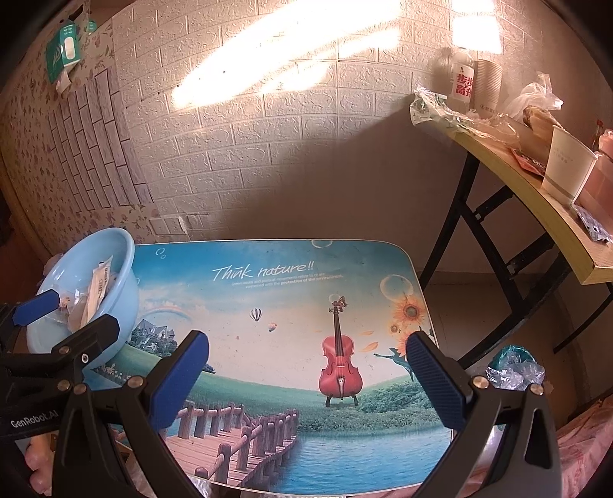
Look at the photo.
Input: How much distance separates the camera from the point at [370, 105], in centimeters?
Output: 50.3 cm
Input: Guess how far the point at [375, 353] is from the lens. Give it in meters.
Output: 0.248 m
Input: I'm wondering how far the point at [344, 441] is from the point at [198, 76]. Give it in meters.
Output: 0.814 m
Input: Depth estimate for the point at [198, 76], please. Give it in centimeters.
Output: 44.2 cm
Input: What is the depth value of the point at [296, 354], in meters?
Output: 0.252 m
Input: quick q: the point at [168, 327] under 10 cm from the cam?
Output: no
